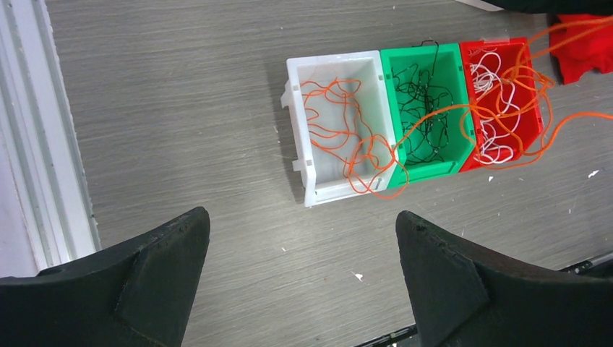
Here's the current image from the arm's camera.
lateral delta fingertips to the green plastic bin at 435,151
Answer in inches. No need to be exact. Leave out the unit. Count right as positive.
+8
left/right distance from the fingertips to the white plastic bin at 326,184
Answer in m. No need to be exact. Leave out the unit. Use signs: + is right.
+0.03
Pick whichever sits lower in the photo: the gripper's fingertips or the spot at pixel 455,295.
the spot at pixel 455,295
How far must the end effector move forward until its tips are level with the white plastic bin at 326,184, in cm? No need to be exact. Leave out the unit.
18
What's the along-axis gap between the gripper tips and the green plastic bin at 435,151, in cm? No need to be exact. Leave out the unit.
25
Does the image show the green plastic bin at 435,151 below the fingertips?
no
